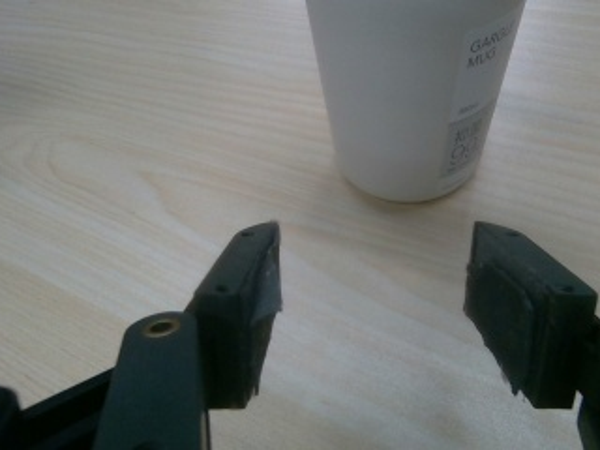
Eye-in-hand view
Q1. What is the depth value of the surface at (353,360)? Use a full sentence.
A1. By my estimate, the surface at (353,360) is 15.0 cm from the camera.

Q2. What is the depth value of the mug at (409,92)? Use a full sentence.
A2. By my estimate, the mug at (409,92) is 13.3 cm from the camera.

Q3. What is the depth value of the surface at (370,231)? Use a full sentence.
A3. By my estimate, the surface at (370,231) is 18.1 cm from the camera.

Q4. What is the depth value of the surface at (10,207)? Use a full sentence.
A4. By my estimate, the surface at (10,207) is 23.3 cm from the camera.

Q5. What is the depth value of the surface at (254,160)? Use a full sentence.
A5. By my estimate, the surface at (254,160) is 22.1 cm from the camera.

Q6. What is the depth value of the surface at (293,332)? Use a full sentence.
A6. By my estimate, the surface at (293,332) is 16.1 cm from the camera.

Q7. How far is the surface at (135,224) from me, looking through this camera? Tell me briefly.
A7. The surface at (135,224) is at a depth of 20.9 cm.

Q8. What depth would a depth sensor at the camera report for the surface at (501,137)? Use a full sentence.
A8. From where the picture was taken, the surface at (501,137) is about 20.0 cm away.

